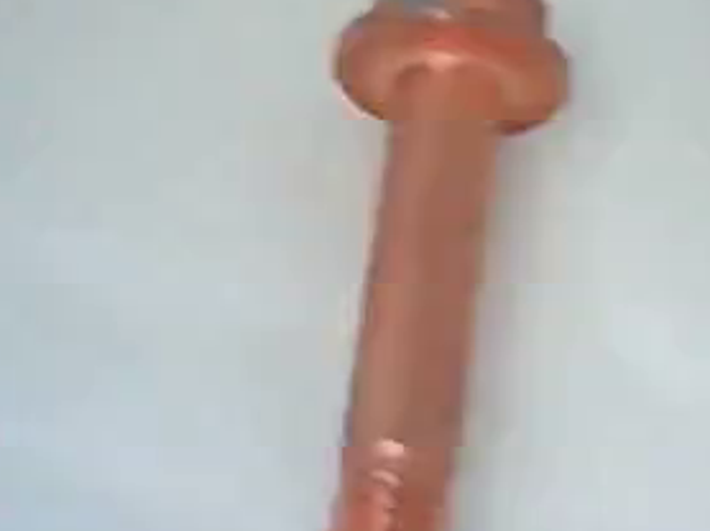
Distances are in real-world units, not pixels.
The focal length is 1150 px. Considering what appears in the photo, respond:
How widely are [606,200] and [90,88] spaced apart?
9.5 centimetres

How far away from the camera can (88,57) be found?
0.199m

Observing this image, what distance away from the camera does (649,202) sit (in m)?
0.212

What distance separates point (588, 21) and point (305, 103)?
5.1 centimetres

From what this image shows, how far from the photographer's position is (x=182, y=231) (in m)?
0.215

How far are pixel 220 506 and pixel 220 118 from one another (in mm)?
88

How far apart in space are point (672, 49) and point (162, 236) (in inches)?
3.87

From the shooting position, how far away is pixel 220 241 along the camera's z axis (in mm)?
216

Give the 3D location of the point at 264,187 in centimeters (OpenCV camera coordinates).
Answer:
(-1.7, -1.4, 21.1)

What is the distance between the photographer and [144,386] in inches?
9.14

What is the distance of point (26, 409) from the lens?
235 mm

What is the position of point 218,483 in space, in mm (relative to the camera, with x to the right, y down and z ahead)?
(-28, 45, 244)

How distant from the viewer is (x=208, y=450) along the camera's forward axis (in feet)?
0.786

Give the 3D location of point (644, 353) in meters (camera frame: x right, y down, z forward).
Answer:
(0.057, 0.017, 0.228)

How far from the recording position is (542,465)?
241 millimetres

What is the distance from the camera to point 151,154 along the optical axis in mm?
208

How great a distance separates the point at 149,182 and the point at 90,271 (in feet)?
0.073

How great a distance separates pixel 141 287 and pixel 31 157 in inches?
1.27
